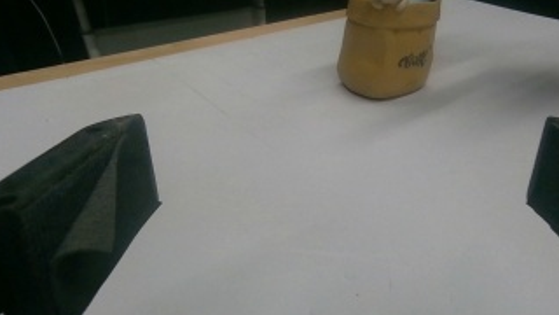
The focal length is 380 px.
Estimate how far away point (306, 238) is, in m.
0.26
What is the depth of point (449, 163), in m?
0.34
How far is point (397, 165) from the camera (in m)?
0.34
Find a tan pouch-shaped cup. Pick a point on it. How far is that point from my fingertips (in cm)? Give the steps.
Where the fingertips would meet: pixel (340, 136), depth ≈ 10.8 cm
Tan pouch-shaped cup: pixel (386, 56), depth ≈ 41.5 cm
Ahead = object depth - fingertip depth = 41.5 - 10.8 = 30.7 cm
Right of the fingertips ≈ 6.5 cm
Down from the fingertips ≈ -10.0 cm
Total distance = √(ahead² + right² + down²) = √(30.7² + 6.5² + (-10.0)²) = 32.9 cm
